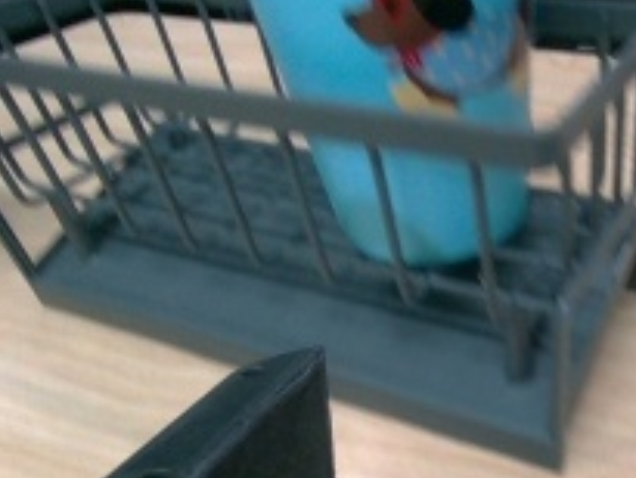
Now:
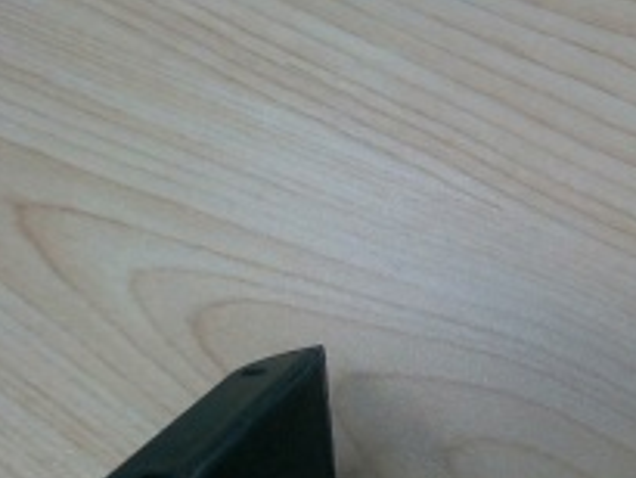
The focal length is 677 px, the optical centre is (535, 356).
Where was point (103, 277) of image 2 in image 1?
out of view
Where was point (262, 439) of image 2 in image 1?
on the gripper
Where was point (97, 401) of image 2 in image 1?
out of view
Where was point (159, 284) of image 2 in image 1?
out of view
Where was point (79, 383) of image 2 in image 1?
out of view
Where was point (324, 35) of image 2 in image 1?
out of view
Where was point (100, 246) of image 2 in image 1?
out of view
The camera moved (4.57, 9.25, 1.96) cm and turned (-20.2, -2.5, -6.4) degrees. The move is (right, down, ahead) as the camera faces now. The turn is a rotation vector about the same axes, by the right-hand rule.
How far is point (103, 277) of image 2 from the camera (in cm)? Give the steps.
In image 1: out of view, so can't triangulate
Depth ≈ 12.2 cm
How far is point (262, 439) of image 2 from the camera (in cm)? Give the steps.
In image 1: it moves with the camera, so can't triangulate
Depth ≈ 7.2 cm
